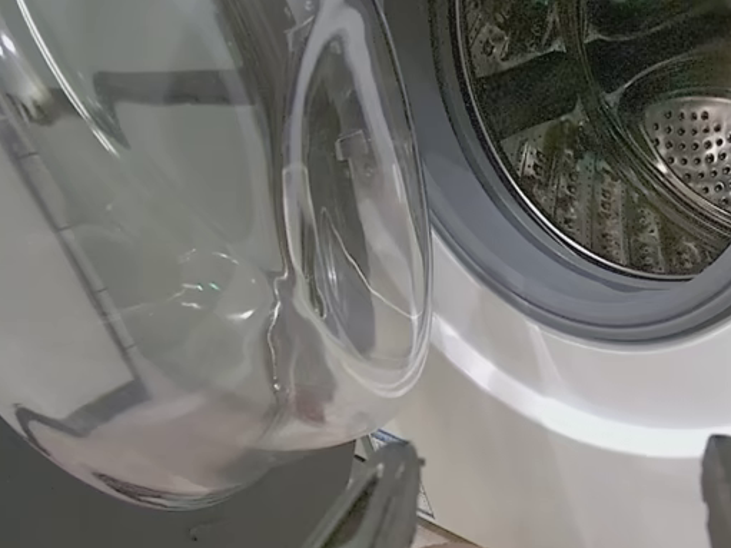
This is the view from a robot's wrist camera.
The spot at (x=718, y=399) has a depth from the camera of 40.7 cm.
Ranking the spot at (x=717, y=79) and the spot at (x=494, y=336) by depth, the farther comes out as the spot at (x=717, y=79).
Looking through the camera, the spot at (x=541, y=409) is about 53.4 cm away.
